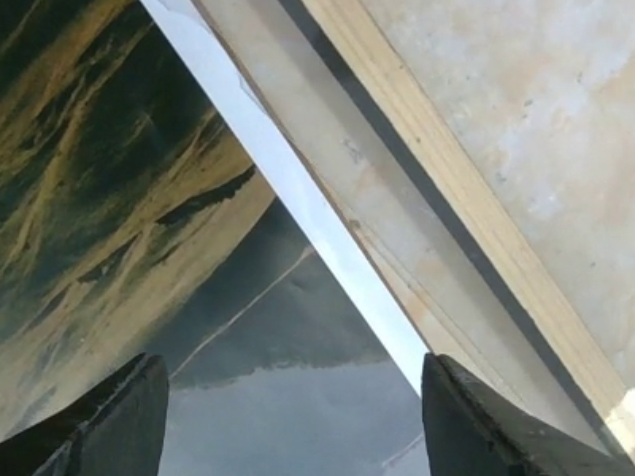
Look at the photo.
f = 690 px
viewer distance to pixel (x=103, y=199):
220 millimetres.
pixel (x=605, y=460) depth from viewpoint:
88 millimetres.
pixel (x=254, y=64) distance from lens:
230 millimetres.
